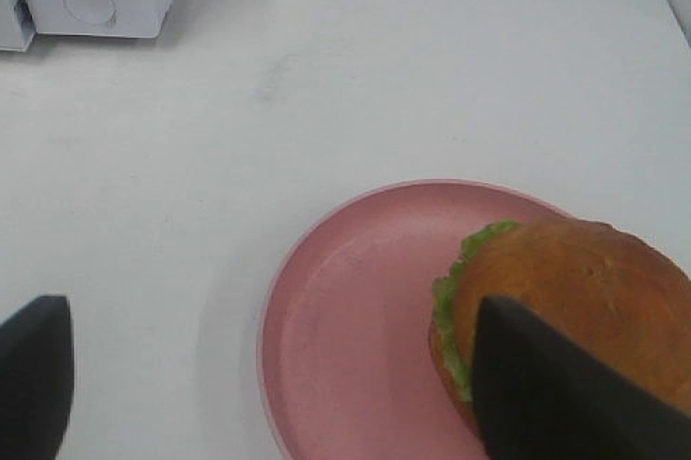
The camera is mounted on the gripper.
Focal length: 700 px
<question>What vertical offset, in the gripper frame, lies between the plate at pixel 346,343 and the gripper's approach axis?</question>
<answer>down by 0.148 meters</answer>
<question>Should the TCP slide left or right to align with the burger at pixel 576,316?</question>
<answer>right</answer>
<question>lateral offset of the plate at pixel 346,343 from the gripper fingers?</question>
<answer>right by 0.041 meters</answer>
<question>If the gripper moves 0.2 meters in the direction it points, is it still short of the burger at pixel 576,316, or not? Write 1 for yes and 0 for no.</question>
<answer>0</answer>
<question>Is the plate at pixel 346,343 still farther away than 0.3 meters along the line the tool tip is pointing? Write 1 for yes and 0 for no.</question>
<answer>0</answer>
